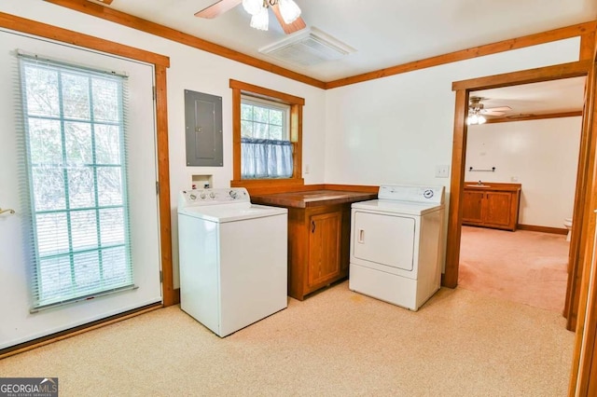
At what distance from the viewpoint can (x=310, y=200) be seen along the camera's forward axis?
2590 millimetres

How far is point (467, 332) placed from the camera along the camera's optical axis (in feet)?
7.35

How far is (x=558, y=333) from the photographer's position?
2227mm

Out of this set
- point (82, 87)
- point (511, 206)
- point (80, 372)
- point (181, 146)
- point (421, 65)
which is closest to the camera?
point (80, 372)

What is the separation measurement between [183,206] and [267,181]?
3.68 ft

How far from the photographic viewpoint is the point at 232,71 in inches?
116

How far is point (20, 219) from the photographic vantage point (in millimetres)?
1911

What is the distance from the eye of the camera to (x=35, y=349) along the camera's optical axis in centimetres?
197

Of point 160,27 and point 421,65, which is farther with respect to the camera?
point 421,65

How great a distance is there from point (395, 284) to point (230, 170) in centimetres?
194

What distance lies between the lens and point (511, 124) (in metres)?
6.04

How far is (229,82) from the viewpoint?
9.59 feet

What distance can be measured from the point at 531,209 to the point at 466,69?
4.70m

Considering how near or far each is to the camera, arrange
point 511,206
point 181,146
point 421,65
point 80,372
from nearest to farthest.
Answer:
1. point 80,372
2. point 181,146
3. point 421,65
4. point 511,206

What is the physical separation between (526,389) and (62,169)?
323cm

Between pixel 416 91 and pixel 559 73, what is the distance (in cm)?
118

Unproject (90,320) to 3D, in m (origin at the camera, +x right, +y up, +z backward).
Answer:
(-1.59, -0.93, -2.23)

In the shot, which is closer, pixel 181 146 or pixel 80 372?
pixel 80 372

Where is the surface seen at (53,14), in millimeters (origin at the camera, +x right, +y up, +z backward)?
(-1643, 1236, -1959)

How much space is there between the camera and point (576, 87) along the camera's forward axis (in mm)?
3980

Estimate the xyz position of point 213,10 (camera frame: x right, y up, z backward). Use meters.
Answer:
(-0.55, 1.21, -1.87)

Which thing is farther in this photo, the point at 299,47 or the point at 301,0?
the point at 299,47

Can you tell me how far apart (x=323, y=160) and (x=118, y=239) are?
267 centimetres
